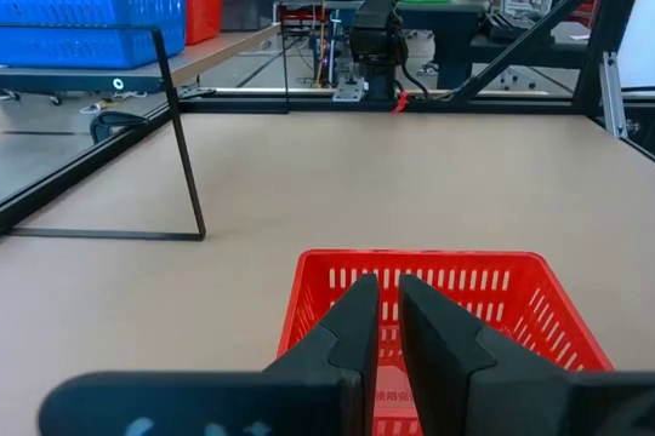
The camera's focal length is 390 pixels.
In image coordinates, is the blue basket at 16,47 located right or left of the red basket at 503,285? Left.
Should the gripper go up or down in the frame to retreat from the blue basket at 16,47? Down.
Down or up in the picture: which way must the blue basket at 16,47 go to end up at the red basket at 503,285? Down.
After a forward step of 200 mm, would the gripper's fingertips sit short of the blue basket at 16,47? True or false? True.
